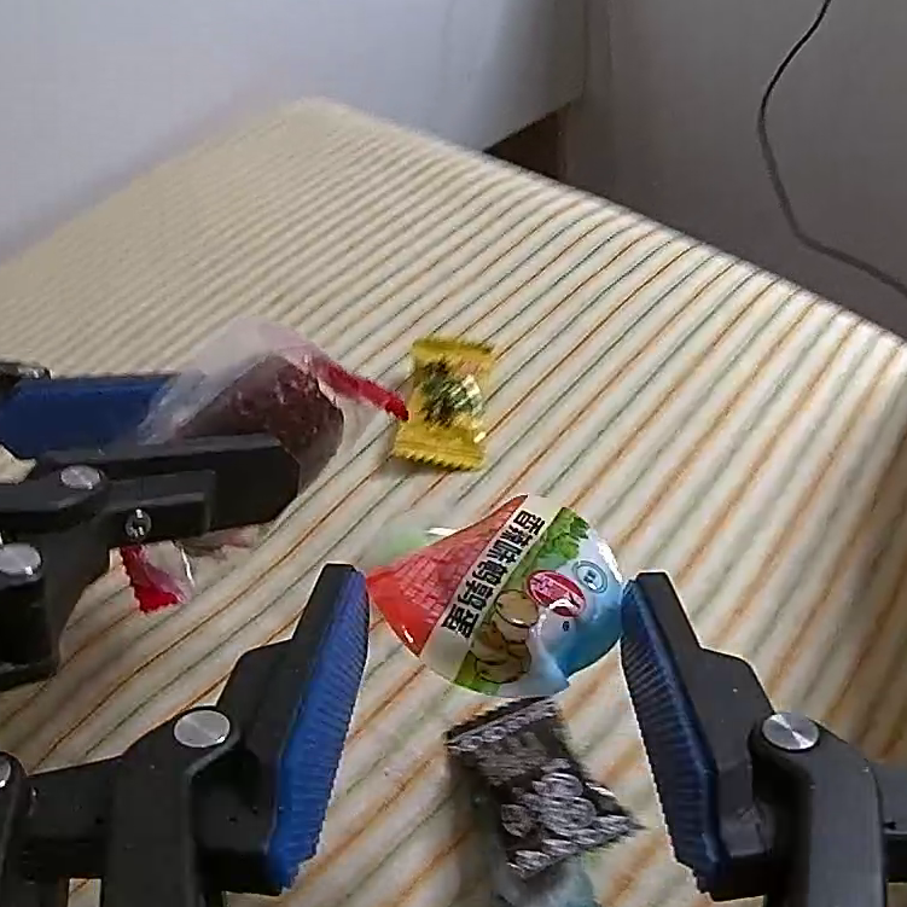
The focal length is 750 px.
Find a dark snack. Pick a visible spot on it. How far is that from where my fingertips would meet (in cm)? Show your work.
Where the fingertips would meet: pixel (494, 606), depth ≈ 12.9 cm
Dark snack: pixel (277, 397), depth ≈ 15.2 cm
Ahead = object depth - fingertip depth = 15.2 - 12.9 = 2.3 cm
Right of the fingertips ≈ -4.5 cm
Down from the fingertips ≈ -3.7 cm
Total distance = √(ahead² + right² + down²) = √(2.3² + (-4.5)² + (-3.7)²) = 6.3 cm
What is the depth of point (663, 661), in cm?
9.5
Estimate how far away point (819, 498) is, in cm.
21.2
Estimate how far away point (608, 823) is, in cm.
14.0
